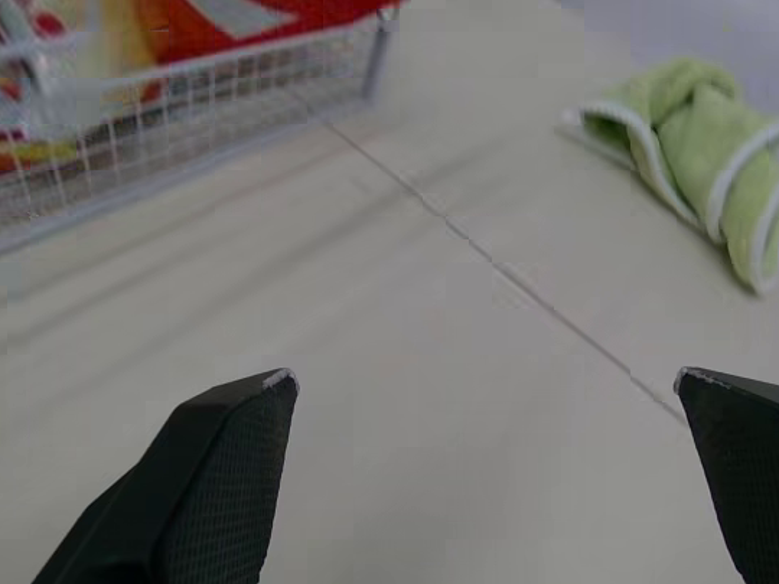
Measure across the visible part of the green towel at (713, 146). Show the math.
True span ≈ 9.0 cm
Edges: (666, 204), (746, 107)
Apparent span = √((746 − 666)² + (204 − 107)²) = 126 px
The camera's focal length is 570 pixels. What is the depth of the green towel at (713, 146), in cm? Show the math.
Depth = focal length × true span ÷ apparent span = 570 × 9.0 ÷ 126 = 40.7 cm
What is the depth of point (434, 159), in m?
0.35
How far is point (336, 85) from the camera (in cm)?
36.1
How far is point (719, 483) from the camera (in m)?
0.09
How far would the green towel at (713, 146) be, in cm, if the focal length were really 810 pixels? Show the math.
Depth = focal length × true span ÷ apparent span = 810 × 9.0 ÷ 126 = 57.9 cm
